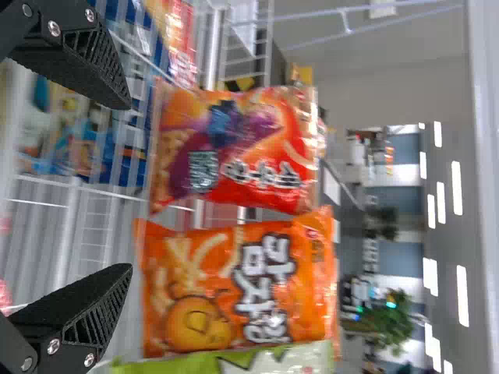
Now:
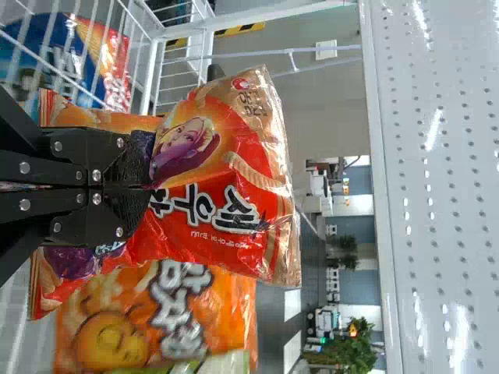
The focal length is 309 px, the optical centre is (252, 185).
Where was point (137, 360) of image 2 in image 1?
[222, 343]
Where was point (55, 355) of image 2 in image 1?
[145, 331]
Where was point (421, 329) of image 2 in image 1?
out of view
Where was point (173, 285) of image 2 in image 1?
[256, 272]
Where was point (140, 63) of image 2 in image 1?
[203, 34]
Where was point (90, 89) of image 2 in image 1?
[159, 66]
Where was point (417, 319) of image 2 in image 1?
out of view
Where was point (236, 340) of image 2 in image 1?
[319, 328]
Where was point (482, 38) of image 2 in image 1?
out of view
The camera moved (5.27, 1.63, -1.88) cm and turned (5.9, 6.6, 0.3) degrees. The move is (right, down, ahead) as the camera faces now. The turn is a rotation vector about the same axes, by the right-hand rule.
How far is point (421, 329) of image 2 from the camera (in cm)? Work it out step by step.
Same point in image 1: out of view, so can't triangulate
Estimated depth ≈ 29.9 cm
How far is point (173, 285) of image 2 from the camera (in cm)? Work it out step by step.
Same point in image 1: (256, 272)
Lens distortion: small
With the camera's turn undone = (256, 272) rotated by (-5.9, -6.6, -0.3) degrees = (220, 308)
Parallax in x = 220 - 173 = 47 px
Pixels from centre = 220 - 252 = -32 px
Depth = (focal length · move right - pixels from centre · move ahead) / parallax = (309 · 5.27 - (-32) · (-1.88)) / 47 = (1628.43 - 60.16) / 47 = 1568.27 / 47 = 33.4 cm
